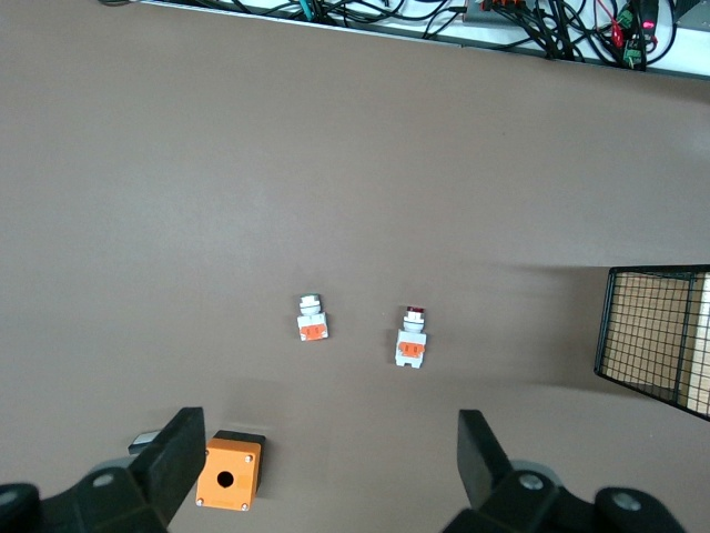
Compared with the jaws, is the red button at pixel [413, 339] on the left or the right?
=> The answer is right.
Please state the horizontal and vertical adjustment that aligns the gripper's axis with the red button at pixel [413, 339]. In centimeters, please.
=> The sideways and vertical offset from the gripper's axis to the red button at pixel [413, 339] is 8 cm right and 7 cm down.
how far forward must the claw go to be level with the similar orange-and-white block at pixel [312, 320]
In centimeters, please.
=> Looks like 42 cm.
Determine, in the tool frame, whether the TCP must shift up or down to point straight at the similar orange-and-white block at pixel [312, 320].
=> In the gripper's frame, the vertical direction toward the similar orange-and-white block at pixel [312, 320] is down.
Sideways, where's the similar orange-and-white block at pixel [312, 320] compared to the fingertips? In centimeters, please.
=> 5 cm left to line up with the similar orange-and-white block at pixel [312, 320].
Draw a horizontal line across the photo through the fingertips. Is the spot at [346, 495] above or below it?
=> In the photo, the spot at [346, 495] is below the fingertips.
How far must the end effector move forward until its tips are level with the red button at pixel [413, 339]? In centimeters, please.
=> The red button at pixel [413, 339]: 42 cm.
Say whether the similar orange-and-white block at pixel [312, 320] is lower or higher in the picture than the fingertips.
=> The similar orange-and-white block at pixel [312, 320] is higher in the picture.
